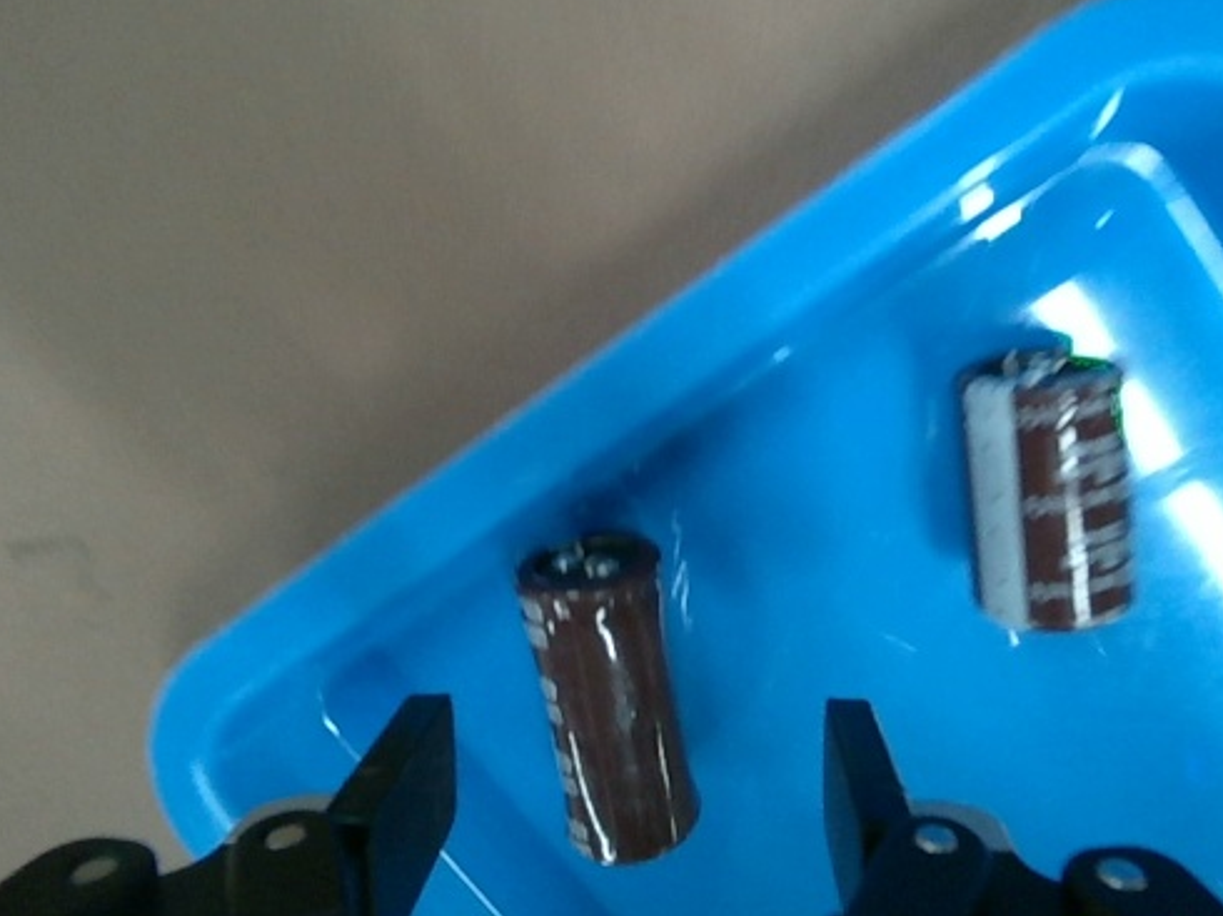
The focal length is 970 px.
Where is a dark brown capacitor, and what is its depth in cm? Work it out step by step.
Position in the image: (592, 592)
Edge pixels: (583, 539), (635, 862)
Size in the image = √((635 − 583)² + (862 − 539)²) = 327 px
True size ≈ 6.3 cm
Distance = focal length × true size / size in the image = 970 × 6.3 / 327 = 18.7 cm
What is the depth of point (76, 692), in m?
0.232
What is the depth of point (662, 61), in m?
0.181
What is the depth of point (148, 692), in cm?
23.0
